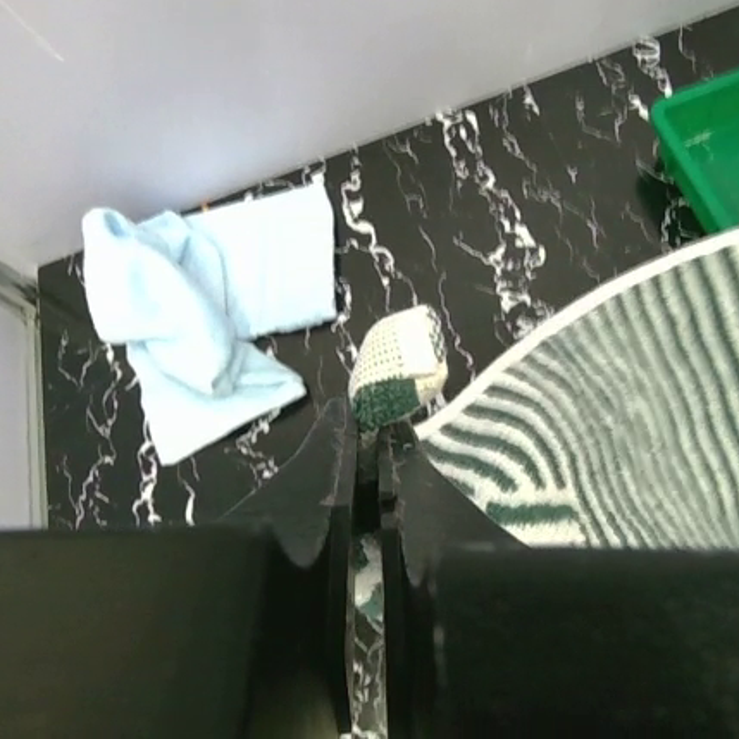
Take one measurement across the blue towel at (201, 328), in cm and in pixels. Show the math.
Physical span ≈ 22.1 cm
Endpoints: (104, 339), (335, 313)
Span in the image = √((335 - 104)² + (339 - 313)²) = 232 px
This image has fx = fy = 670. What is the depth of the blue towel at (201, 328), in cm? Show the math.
Depth = focal length · physical span / span in the image = 670 · 22.1 / 232 = 63.8 cm
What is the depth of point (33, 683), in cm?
2.9
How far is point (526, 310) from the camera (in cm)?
62.1
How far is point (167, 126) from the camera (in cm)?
64.7
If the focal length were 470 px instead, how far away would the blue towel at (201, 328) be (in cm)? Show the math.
Depth = focal length · physical span / span in the image = 470 · 22.1 / 232 = 44.8 cm
